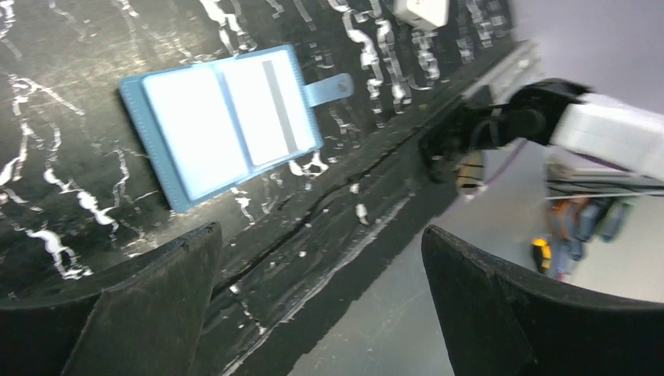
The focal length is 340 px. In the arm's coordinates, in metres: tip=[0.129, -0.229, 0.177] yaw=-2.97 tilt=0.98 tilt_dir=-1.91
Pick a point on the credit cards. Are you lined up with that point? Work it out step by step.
Credit cards: pixel (270, 110)
Where the gripper would land if it went straight down: (208, 201)
Error right in the image: about 0.059 m
Error up in the image: about 0.080 m
Image right, in the arm's axes = (cos(yaw), sin(yaw)) = (cos(-2.97), sin(-2.97)) = (-0.985, -0.171)
Image up, in the arm's axes = (-sin(yaw), cos(yaw)) = (0.171, -0.985)
Move = error right * image right + error up * image up = 0.059 * (-0.985, -0.171) + 0.080 * (0.171, -0.985) = (-0.044, -0.089) m
New position = tip + move = (0.129, -0.229) + (-0.044, -0.089) = (0.085, -0.318) m
Distance to move = sqrt((-0.044)^2 + (-0.089)^2) = 0.099 m
Lined up (within 0.02 m)? 0.099 >= 0.02, so no
